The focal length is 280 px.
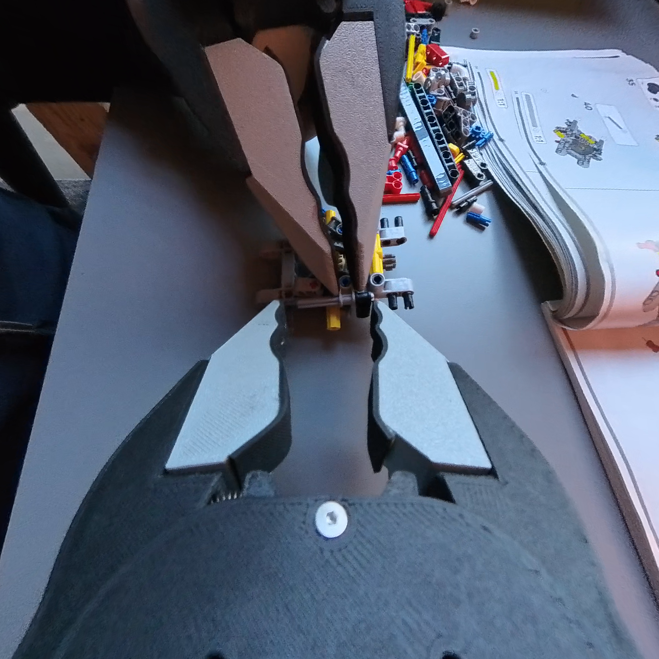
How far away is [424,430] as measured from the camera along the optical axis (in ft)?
0.231

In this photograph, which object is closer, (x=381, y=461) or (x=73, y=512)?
(x=381, y=461)

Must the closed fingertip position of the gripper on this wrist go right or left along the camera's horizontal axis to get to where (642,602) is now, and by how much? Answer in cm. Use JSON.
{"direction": "right", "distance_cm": 14.8}

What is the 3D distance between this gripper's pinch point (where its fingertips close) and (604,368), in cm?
16.7

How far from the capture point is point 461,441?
68mm

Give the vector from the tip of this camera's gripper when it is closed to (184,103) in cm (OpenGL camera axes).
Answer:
(-10.9, 15.6, -5.5)

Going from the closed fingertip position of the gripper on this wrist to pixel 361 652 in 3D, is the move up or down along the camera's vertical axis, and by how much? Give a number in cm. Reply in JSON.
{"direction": "down", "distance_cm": 5.7}

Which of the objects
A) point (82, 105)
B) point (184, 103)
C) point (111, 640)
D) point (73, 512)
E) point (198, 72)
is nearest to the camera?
point (111, 640)

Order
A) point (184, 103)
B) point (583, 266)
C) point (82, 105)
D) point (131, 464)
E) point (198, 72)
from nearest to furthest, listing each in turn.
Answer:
point (131, 464) < point (198, 72) < point (583, 266) < point (184, 103) < point (82, 105)

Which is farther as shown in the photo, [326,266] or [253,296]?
[253,296]

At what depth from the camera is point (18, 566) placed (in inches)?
4.66

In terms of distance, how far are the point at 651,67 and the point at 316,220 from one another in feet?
1.296

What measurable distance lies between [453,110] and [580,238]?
13.1 cm

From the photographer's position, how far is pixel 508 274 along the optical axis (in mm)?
183

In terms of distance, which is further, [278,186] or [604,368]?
[604,368]

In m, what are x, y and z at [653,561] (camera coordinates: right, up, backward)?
(0.155, -0.111, -0.132)

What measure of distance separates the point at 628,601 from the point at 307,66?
0.287 meters

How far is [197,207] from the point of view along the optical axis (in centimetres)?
18.1

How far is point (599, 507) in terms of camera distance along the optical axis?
0.143 m

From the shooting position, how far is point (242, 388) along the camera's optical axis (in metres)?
0.082

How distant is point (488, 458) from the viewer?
2.53 inches

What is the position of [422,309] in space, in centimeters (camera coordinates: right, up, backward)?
(5.7, 1.2, -17.1)

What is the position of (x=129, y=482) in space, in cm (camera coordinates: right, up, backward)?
(-4.3, -3.3, -5.9)

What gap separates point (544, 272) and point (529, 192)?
0.177 feet

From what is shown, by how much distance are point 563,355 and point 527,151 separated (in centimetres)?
15.7

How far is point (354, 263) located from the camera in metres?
0.132

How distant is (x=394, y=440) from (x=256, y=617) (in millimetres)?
42
